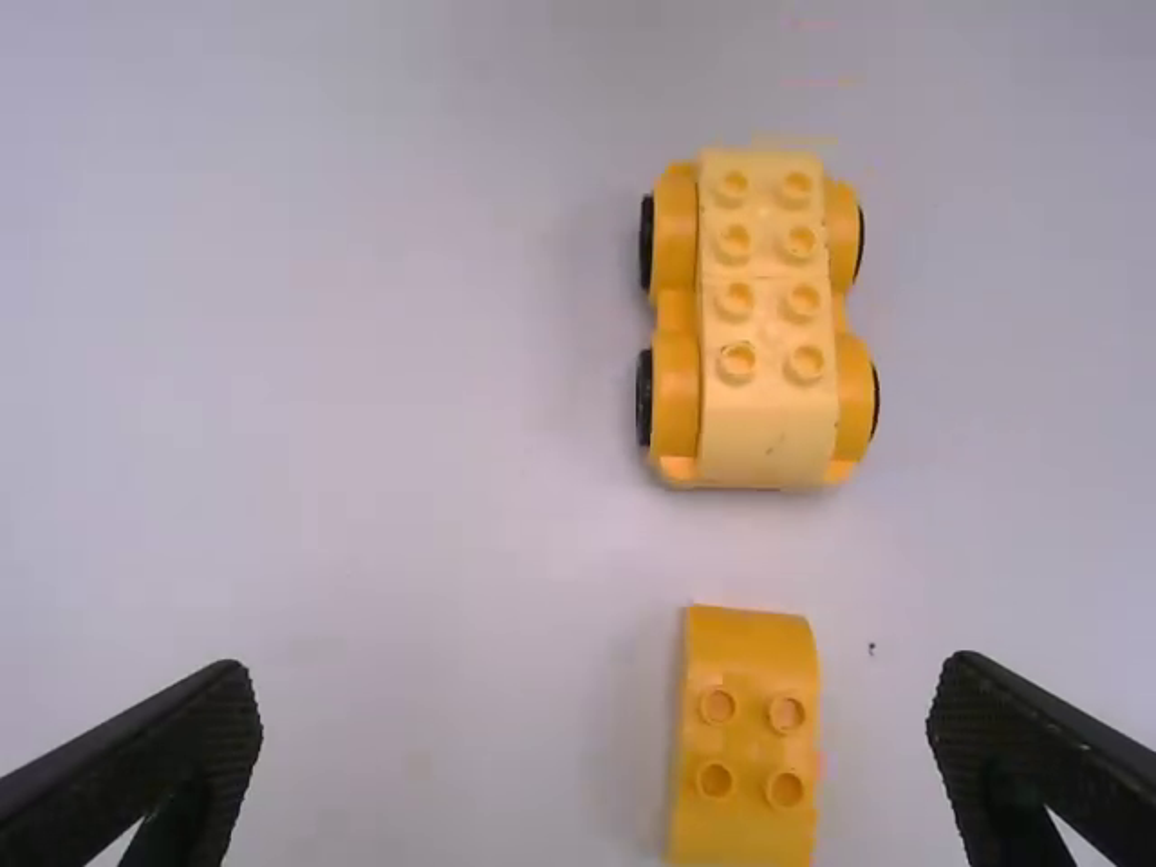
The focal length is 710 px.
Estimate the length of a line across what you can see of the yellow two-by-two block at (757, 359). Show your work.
Actual span: about 8.7 cm
Endpoints: (755, 486), (762, 152)
Apparent span = sqrt((762 - 755)^2 + (486 - 152)^2) = 334 px
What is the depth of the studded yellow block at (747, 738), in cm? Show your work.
Actual span: about 3.2 cm
Endpoints: (677, 733), (816, 743)
Apparent span = sqrt((816 - 677)^2 + (743 - 733)^2) = 139 px
Distance from the camera = focal length * actual span / apparent span = 710 * 3.2 / 139 = 16.3 cm
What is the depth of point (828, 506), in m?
0.198
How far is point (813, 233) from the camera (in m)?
0.174
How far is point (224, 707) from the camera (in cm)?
8.7
